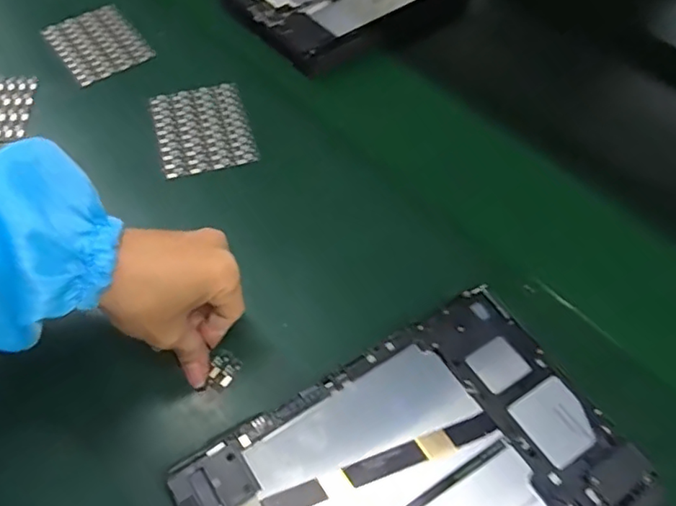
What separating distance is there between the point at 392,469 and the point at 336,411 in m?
0.046

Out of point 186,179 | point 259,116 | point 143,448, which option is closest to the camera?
point 143,448

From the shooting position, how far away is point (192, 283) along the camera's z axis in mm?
326

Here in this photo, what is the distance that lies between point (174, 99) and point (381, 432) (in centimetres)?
34.2

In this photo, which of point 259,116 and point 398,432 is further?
point 259,116

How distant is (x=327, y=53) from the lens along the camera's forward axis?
0.544 meters

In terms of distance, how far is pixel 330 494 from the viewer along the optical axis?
32.9 centimetres

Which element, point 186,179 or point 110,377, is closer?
point 110,377

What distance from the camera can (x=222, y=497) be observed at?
1.043 feet

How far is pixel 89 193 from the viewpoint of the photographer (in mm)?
318

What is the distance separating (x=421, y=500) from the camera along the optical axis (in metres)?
0.326

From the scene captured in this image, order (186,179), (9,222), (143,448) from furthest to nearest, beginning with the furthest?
1. (186,179)
2. (143,448)
3. (9,222)

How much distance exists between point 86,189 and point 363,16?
1.204 feet

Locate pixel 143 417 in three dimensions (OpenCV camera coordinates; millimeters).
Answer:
(-133, 112, 377)

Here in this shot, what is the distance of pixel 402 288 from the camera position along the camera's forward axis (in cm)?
51.6

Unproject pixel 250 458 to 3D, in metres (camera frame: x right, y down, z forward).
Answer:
(-0.052, 0.120, 0.331)

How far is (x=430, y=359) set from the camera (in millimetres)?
376

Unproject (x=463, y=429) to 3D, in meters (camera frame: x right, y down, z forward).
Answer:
(0.073, 0.106, 0.354)

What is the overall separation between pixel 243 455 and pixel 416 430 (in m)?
0.103

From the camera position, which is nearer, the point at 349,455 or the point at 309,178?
the point at 349,455

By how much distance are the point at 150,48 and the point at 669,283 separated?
49.6 cm

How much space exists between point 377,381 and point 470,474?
74 mm

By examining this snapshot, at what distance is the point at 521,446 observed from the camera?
352 mm
